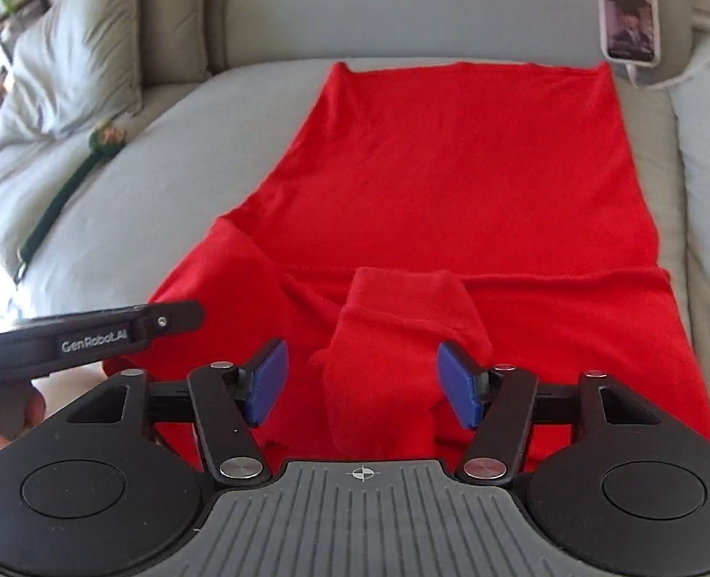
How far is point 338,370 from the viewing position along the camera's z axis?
0.174m

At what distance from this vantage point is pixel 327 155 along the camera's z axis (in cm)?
43.5

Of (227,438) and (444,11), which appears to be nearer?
(227,438)

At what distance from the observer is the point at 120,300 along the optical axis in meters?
0.339

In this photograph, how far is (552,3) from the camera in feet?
1.367

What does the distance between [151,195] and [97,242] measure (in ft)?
0.299

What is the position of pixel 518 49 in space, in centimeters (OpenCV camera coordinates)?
(23.0, -33.3, 47.8)

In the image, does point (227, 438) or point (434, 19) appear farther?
point (434, 19)

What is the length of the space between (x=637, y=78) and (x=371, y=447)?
54.5 centimetres

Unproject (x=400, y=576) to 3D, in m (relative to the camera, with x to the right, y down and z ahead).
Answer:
(0.005, 0.035, 0.041)

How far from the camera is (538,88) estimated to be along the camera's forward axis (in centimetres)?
41.8

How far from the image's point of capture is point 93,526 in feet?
0.140

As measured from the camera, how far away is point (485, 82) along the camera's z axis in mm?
449

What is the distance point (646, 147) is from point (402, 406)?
38.4 cm

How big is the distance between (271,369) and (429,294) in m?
0.145

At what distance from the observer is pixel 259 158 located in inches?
18.01

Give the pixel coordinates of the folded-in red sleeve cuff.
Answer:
(403, 316)

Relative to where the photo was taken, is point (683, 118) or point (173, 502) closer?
point (173, 502)
